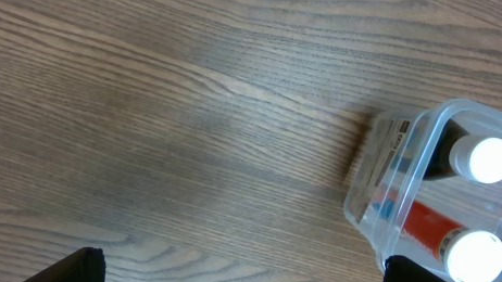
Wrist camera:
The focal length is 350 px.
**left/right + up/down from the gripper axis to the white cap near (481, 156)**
right by 0.148 m, down by 0.031 m

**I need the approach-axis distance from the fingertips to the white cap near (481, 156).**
0.120 m

